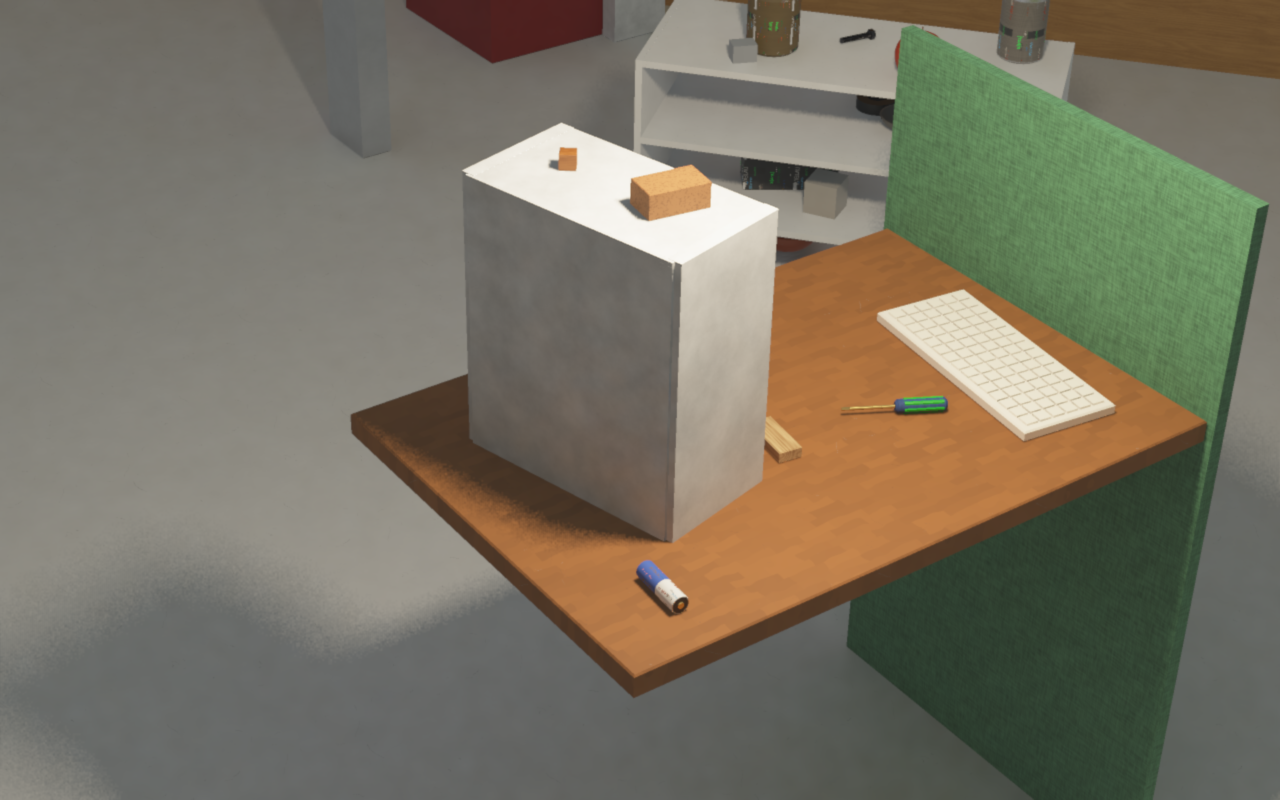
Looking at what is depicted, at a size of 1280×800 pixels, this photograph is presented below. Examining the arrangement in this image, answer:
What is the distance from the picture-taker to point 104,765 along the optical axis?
10.088 ft

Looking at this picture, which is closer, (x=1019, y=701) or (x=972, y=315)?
(x=972, y=315)

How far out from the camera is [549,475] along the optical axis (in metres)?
2.409

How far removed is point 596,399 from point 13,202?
8.308 ft

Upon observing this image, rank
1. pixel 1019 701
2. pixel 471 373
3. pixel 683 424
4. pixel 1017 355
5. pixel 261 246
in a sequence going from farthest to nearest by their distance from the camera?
pixel 261 246, pixel 1019 701, pixel 1017 355, pixel 471 373, pixel 683 424

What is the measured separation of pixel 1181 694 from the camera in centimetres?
324.7

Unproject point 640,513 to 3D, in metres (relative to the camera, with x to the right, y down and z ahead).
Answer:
(0.001, 0.121, 2.333)

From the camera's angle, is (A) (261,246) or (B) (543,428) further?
(A) (261,246)

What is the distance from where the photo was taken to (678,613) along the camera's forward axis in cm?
222.2

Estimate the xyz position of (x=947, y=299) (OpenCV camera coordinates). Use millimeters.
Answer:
(383, -125, 2735)

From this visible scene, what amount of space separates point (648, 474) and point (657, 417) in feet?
0.251

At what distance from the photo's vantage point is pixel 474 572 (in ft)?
11.366

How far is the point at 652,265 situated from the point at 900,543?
0.423 m

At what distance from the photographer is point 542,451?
240.0 cm

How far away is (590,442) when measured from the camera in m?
2.339

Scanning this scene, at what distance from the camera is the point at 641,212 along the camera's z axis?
2.225 m

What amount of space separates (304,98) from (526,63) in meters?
0.532
